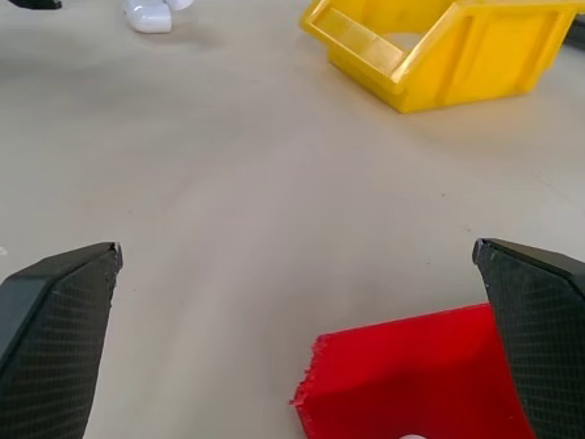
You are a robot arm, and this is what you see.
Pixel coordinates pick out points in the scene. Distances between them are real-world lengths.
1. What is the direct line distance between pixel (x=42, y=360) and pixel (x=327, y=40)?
approx 37.9 centimeters
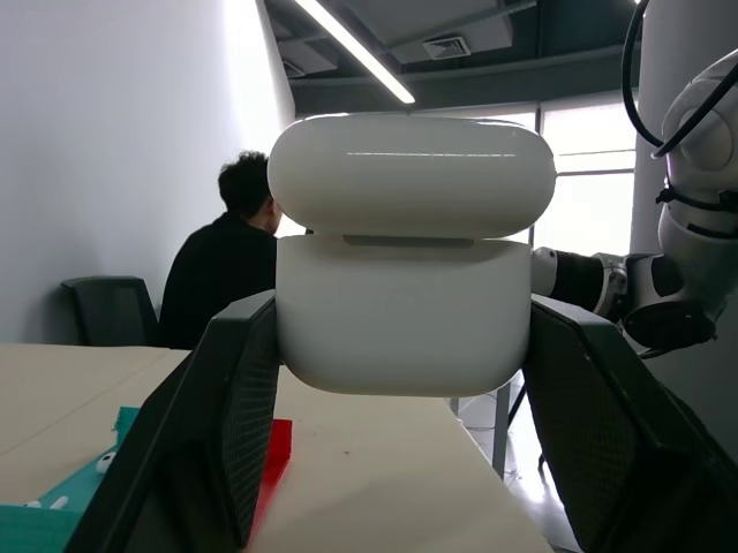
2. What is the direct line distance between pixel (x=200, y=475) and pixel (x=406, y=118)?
approx 6.4 centimeters
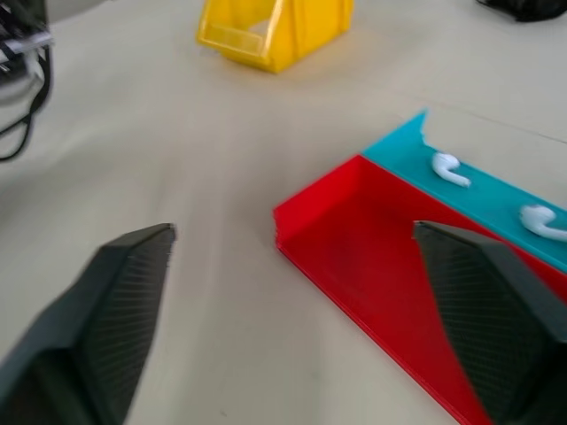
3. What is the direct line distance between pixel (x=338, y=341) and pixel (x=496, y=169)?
approx 17.3 centimeters
